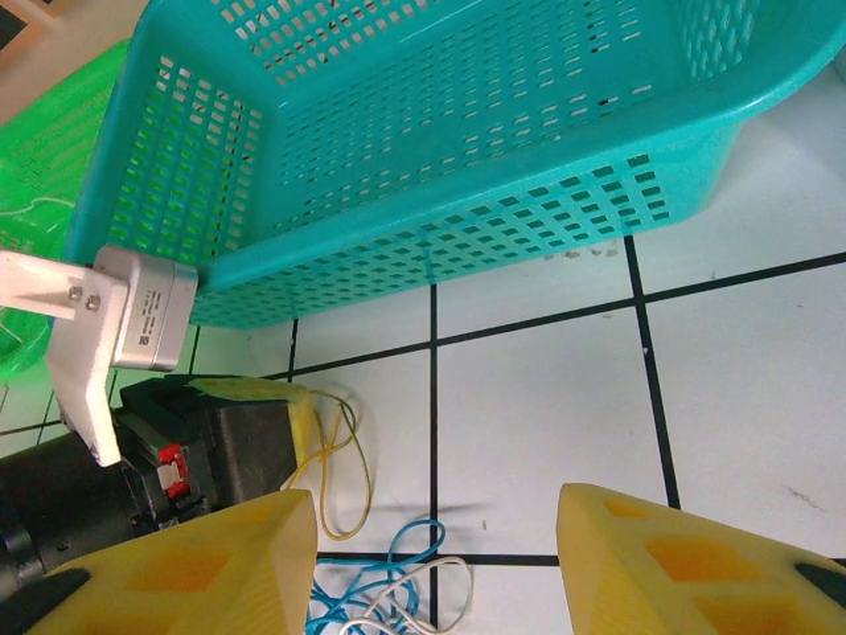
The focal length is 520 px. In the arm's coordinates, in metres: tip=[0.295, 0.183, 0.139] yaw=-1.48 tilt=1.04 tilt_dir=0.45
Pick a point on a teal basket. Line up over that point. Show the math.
Teal basket: pixel (324, 152)
Going straight down, the gripper lands at: (618, 550)
Offset right in the picture ≈ -0.150 m
Offset up in the picture ≈ 0.263 m
Picture right, in the arm's axes = (cos(yaw), sin(yaw)) = (cos(-1.48), sin(-1.48)) = (0.091, -0.996)
Picture up, in the arm's axes = (-sin(yaw), cos(yaw)) = (0.996, 0.091)
Move = offset right × picture right + offset up × picture up = -0.150 × (0.091, -0.996) + 0.263 × (0.996, 0.091) = (0.248, 0.173) m
Goal = tip + move = (0.295, 0.183) + (0.248, 0.173) = (0.543, 0.356) m
Distance to move = √(0.248² + 0.173²) = 0.302 m
Lined up already (within 0.02 m)? 0.302 ≥ 0.02, so no
